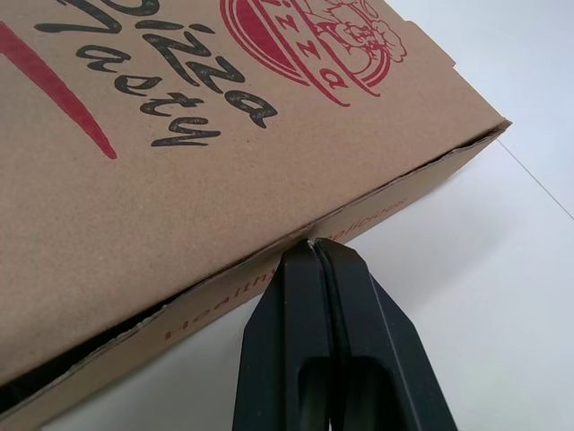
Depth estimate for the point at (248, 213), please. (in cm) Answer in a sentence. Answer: I'd say 7.6 cm.
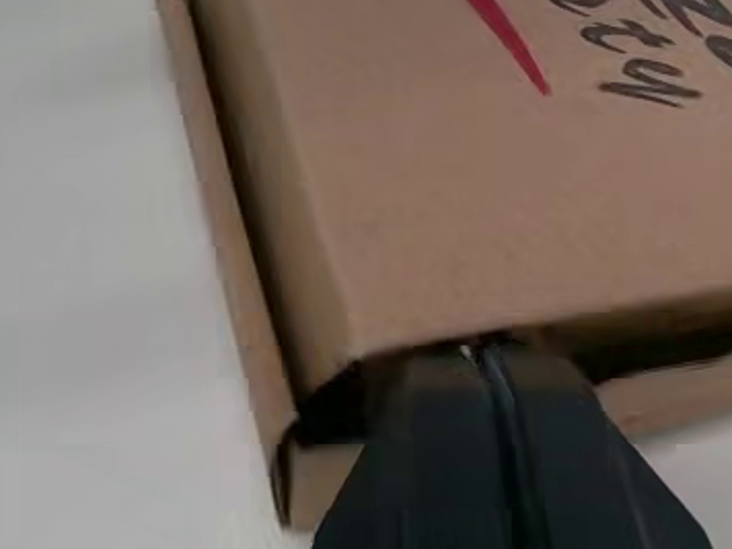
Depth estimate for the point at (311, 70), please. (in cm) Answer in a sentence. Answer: I'd say 11.0 cm.
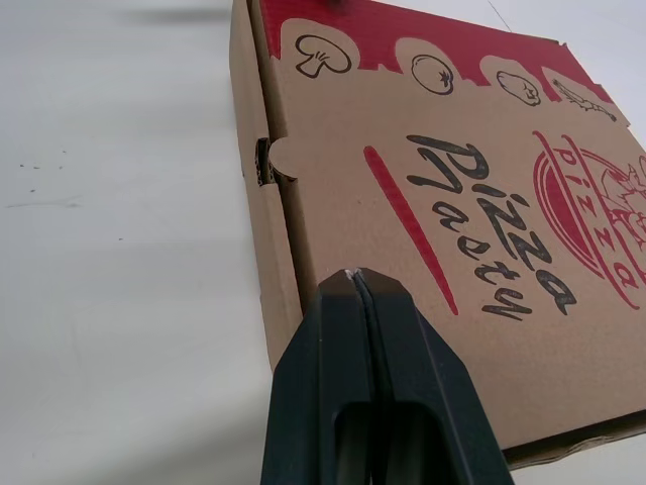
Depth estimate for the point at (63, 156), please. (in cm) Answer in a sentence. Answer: I'd say 17.3 cm.
